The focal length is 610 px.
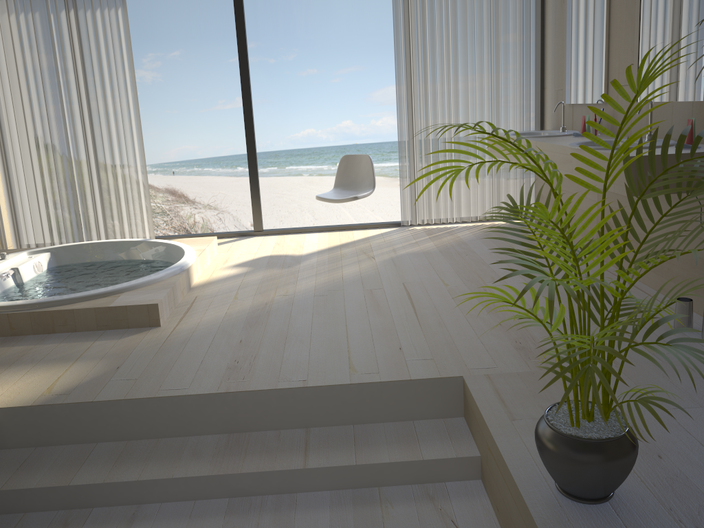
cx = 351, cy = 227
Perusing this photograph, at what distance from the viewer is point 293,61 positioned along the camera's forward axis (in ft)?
48.9

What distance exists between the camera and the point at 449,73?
194 inches

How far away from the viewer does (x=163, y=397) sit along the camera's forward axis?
2.34m

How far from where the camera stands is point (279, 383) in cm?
239

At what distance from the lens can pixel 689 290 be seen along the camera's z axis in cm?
142

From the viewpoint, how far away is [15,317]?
3.09m

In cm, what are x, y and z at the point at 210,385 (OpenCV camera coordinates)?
(-56, 63, 241)

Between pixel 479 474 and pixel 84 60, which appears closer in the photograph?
pixel 479 474

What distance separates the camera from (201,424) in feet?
7.75

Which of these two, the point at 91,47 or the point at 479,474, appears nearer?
the point at 479,474

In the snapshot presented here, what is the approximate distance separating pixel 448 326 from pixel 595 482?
1402 mm

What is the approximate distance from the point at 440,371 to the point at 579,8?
120 inches

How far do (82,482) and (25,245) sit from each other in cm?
360

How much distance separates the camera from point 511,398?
7.12 feet

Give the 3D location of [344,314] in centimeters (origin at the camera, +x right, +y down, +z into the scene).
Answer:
(-4, 45, 315)

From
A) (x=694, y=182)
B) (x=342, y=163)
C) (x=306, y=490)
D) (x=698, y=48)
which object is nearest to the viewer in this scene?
(x=306, y=490)

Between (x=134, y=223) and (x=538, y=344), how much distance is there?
12.0 ft

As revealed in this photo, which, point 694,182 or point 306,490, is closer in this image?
point 306,490

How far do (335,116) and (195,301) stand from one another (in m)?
12.1

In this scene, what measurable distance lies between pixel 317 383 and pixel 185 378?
1.82ft

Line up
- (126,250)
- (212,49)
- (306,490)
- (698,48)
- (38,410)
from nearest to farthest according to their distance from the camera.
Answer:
(306,490), (38,410), (698,48), (126,250), (212,49)

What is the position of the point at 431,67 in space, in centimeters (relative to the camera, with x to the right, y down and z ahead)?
(65, -131, 497)

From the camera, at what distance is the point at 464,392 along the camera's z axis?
2357 millimetres
